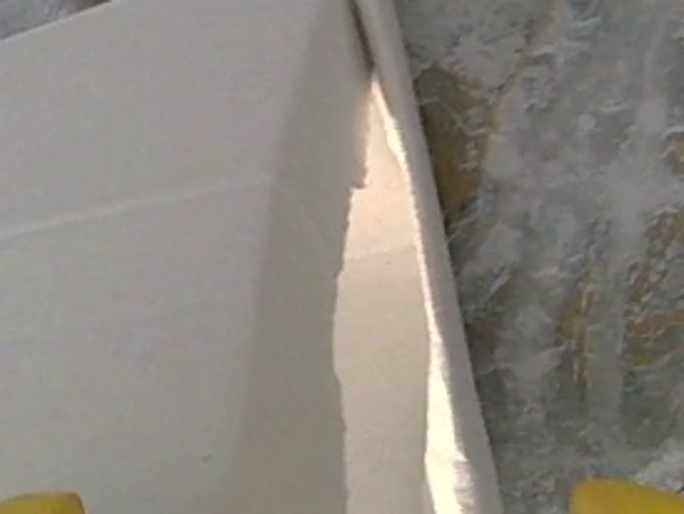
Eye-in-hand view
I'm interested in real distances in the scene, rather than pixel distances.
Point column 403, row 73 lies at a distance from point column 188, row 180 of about 61 millimetres.
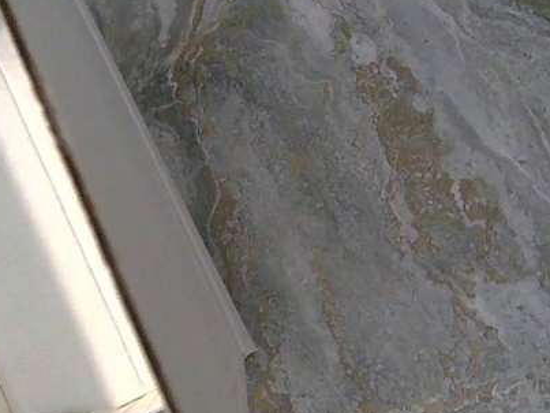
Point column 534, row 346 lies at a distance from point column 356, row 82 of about 143 millimetres.
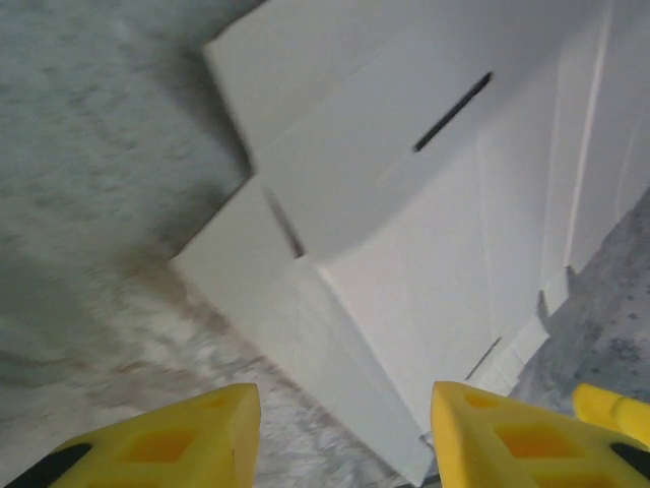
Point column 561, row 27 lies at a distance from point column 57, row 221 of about 178 millimetres.
